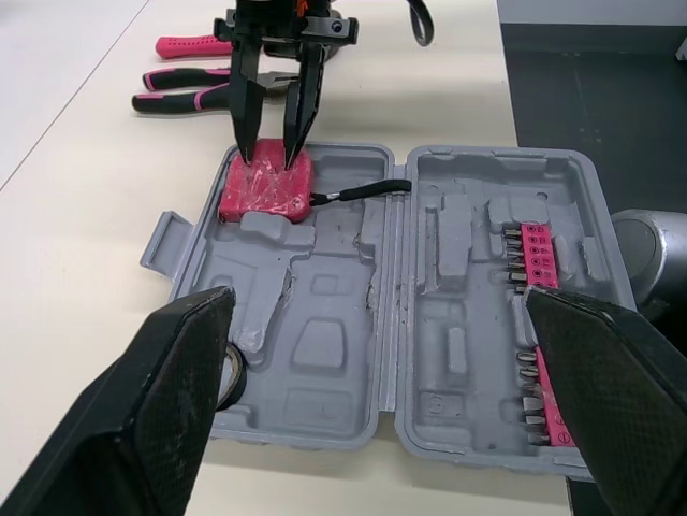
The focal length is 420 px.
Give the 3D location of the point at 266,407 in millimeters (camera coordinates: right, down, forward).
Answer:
(-40, 74, 210)

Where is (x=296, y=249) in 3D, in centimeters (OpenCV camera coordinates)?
(-3.1, -0.6, 26.0)

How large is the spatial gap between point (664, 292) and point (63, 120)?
1.661ft

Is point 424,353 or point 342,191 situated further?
point 342,191

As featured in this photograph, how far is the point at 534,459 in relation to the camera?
0.180 metres

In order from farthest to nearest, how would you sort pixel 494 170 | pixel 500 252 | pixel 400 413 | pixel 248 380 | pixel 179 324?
1. pixel 494 170
2. pixel 500 252
3. pixel 248 380
4. pixel 400 413
5. pixel 179 324

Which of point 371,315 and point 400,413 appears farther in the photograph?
point 371,315

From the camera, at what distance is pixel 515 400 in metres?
0.205

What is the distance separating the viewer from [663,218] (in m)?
0.316

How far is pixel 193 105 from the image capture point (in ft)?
1.154

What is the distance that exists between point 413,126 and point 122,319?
24.4cm

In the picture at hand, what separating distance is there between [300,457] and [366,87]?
11.43 inches

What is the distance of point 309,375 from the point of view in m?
0.218

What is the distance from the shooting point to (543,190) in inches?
10.76

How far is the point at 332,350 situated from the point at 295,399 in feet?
0.101

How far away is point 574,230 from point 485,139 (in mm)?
101

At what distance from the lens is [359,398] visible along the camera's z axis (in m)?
0.209

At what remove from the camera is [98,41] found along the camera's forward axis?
0.440m

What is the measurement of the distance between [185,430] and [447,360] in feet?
0.547

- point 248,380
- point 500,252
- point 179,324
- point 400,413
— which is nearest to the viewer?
point 179,324

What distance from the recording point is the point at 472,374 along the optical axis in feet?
0.698

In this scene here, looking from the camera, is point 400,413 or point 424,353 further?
point 424,353

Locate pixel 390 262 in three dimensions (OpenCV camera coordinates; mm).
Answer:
(24, 2, 240)
